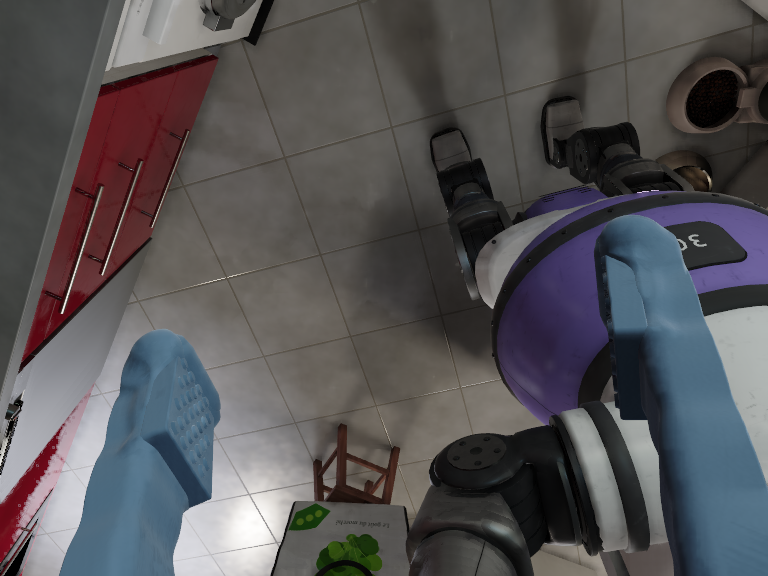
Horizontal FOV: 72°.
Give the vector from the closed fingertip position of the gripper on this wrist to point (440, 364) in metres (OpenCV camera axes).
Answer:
(0.211, 0.279, 1.847)

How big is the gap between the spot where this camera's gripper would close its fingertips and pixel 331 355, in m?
1.858

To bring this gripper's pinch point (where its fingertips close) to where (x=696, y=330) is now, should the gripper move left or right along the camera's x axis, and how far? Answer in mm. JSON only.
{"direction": "right", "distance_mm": 50}

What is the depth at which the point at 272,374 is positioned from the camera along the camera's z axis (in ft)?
6.602

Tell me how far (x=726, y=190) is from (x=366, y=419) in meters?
1.485

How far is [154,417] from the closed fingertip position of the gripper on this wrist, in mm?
59

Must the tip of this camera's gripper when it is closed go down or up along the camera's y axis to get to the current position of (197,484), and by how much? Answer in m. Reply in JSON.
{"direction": "down", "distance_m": 0.033}

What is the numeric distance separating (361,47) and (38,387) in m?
1.178

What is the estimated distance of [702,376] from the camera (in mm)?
80

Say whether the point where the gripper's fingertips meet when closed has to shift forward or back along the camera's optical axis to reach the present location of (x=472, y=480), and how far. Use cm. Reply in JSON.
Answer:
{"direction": "forward", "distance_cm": 32.6}

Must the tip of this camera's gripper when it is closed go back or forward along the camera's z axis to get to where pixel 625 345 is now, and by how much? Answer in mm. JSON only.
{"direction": "back", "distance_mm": 43}

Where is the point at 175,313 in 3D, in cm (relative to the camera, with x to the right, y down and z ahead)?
(-74.6, 9.1, 188.5)

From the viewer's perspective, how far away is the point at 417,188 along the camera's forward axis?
1.659 m

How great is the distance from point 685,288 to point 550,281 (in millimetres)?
564

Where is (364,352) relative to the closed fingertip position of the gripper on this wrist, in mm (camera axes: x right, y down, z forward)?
(-74, 231, 1824)

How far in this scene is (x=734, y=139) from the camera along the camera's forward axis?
1.579 m

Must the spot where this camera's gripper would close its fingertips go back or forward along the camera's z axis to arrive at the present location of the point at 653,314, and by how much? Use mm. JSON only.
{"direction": "back", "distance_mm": 42}

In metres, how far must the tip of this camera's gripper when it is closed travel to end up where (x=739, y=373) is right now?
0.433

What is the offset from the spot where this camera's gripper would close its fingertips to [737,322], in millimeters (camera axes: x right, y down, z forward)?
(326, 23, 353)

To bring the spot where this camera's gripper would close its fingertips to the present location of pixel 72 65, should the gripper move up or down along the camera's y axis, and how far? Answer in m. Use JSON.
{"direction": "up", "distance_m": 0.283}
